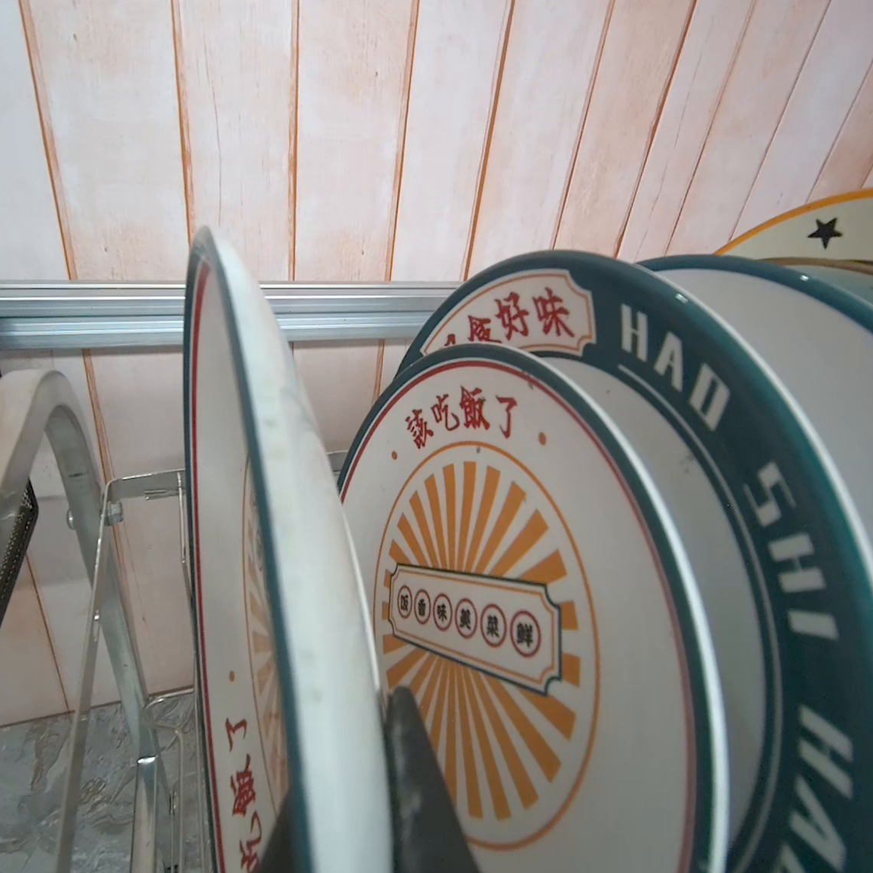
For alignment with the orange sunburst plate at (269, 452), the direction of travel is left.
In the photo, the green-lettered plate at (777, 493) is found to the right of the gripper.
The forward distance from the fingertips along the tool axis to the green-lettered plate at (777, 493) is 0.6 inches.
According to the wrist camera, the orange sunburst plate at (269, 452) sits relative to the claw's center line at 2.0 inches up.
